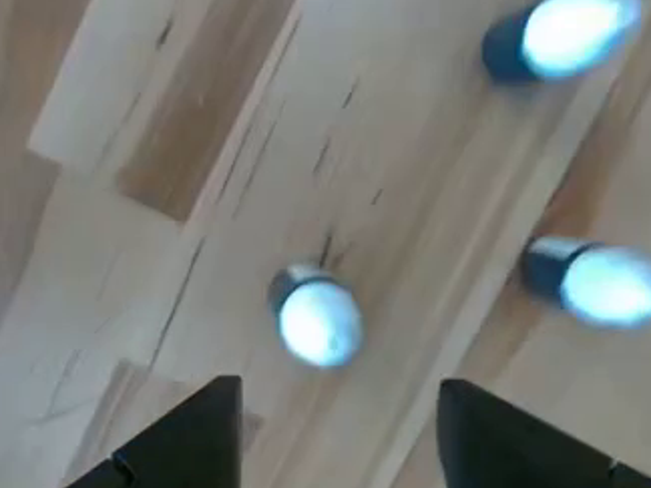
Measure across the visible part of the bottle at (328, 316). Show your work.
Actual span ~ 1.9 cm
Endpoints: (276, 316), (360, 316)
Apparent span = 360 - 276 = 84 px
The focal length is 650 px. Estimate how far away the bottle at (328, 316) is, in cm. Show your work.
Distance = focal length * actual span / apparent span = 650 * 1.9 / 84 = 14.7 cm
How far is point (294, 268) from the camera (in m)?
0.18
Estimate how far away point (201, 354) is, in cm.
17.9
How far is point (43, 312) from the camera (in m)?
0.17
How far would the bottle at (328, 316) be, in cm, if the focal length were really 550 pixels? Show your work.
Distance = focal length * actual span / apparent span = 550 * 1.9 / 84 = 12.4 cm
